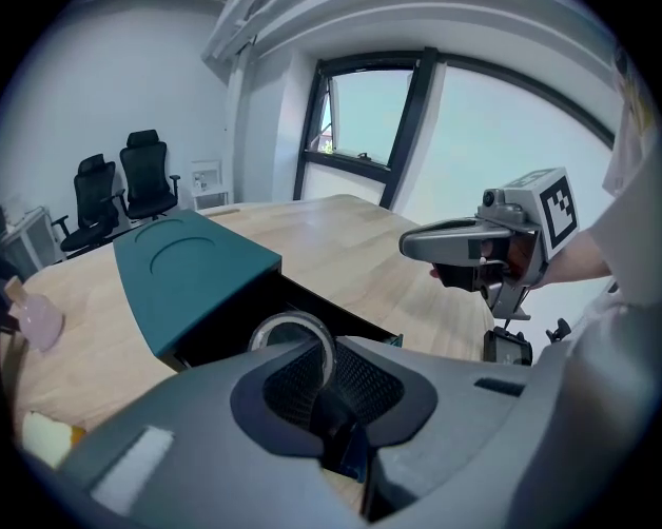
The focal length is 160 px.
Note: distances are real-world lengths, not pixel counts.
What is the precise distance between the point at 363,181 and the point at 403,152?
385mm

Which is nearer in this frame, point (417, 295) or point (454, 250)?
point (454, 250)

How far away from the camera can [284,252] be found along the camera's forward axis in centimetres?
30.6

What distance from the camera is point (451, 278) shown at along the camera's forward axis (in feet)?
0.579

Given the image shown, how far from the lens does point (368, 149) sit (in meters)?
1.214

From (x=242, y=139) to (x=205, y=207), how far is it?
1053 mm

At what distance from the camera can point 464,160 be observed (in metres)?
0.664

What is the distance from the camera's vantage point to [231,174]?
1461 millimetres

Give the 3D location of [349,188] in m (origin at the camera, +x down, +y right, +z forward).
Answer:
(-0.626, 0.151, 1.217)

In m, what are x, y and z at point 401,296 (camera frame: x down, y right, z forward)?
(0.059, 0.127, 0.273)

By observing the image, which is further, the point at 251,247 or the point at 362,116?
the point at 362,116

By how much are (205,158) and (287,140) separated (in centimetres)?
124.0

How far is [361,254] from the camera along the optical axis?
359mm

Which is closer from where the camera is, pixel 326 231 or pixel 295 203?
pixel 326 231

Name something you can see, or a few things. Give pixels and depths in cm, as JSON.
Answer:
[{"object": "box sleeve", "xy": [189, 271], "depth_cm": 13.0}, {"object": "open tray", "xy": [242, 325], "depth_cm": 15.7}]

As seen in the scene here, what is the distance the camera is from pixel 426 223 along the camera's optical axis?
38.22 inches

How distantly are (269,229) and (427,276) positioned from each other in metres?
0.396

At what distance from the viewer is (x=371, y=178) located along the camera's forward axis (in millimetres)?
1018
